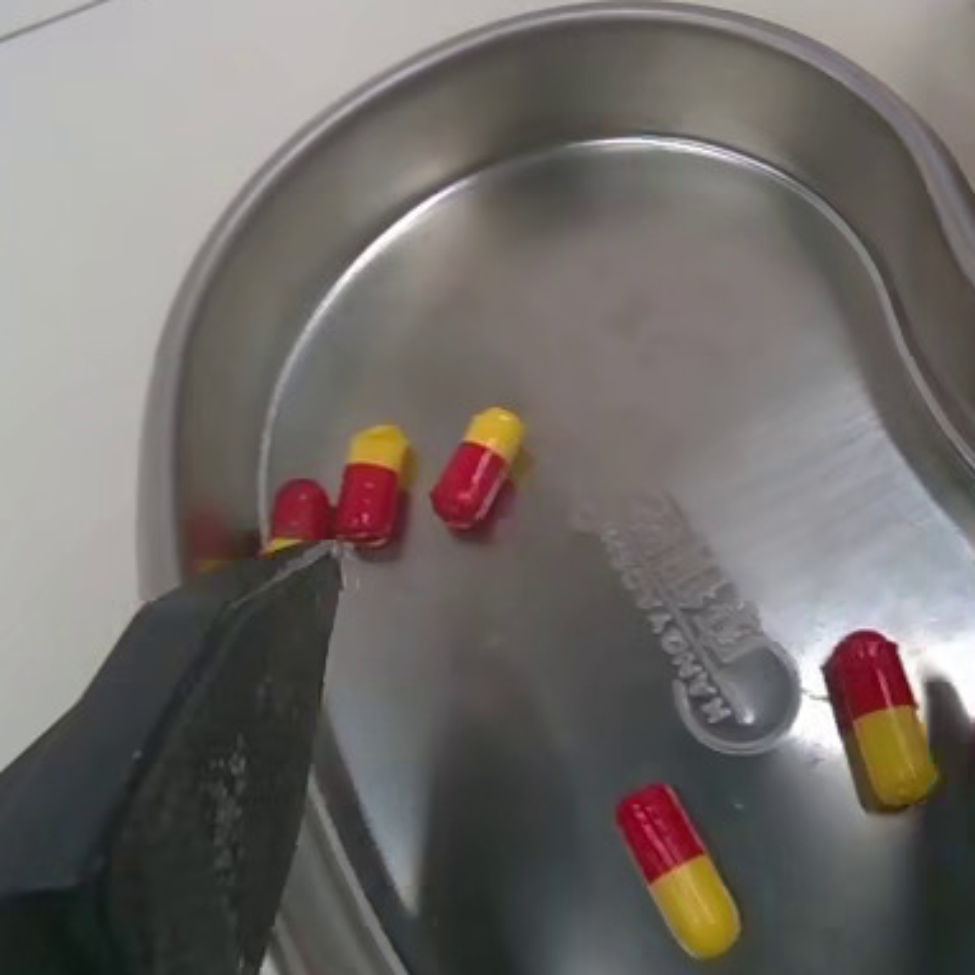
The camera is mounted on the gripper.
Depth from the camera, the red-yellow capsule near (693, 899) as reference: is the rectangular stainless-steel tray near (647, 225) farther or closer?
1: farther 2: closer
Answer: 1: farther
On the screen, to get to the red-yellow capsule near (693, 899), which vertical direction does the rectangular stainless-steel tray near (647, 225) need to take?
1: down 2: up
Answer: 1: down
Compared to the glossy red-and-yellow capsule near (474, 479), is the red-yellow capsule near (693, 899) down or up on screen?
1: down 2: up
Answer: 1: down
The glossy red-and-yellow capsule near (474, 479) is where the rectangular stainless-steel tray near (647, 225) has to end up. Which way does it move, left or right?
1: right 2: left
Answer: 2: left
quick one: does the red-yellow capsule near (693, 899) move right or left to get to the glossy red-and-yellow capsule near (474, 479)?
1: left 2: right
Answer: 1: left
